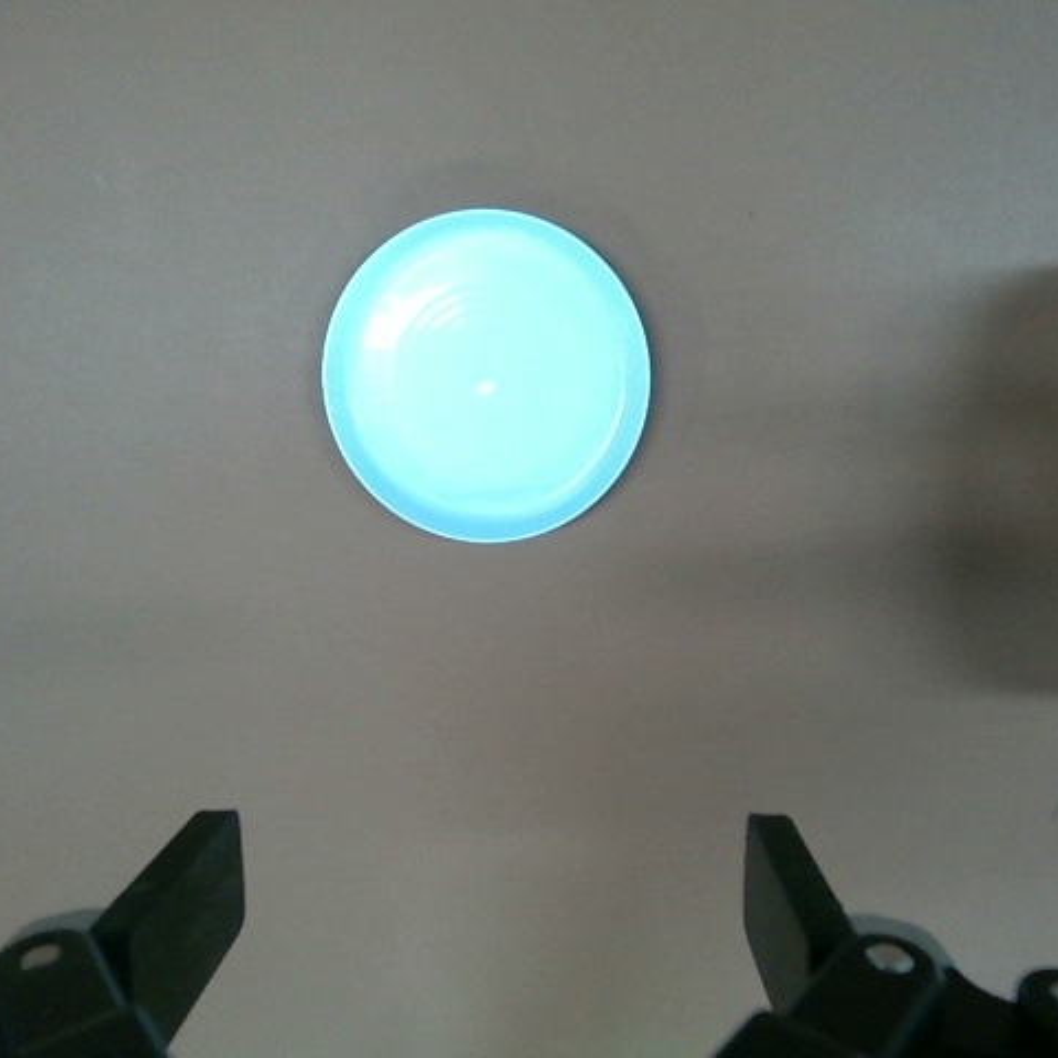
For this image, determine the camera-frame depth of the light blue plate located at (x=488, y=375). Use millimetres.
491 mm
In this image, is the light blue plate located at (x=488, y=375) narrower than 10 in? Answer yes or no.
yes
